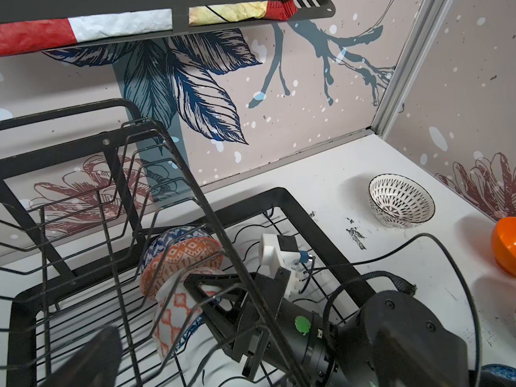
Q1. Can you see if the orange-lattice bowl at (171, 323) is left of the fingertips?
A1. Yes

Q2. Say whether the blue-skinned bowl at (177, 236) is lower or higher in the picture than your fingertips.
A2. Higher

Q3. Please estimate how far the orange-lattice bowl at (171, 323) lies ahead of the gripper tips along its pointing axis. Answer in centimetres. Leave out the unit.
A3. 12.1

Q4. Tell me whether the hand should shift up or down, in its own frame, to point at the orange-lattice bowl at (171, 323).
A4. down

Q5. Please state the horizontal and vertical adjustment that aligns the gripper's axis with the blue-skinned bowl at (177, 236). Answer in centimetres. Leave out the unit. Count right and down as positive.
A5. (-8.4, 11.3)

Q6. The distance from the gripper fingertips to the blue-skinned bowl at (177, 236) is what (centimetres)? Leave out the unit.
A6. 25.5

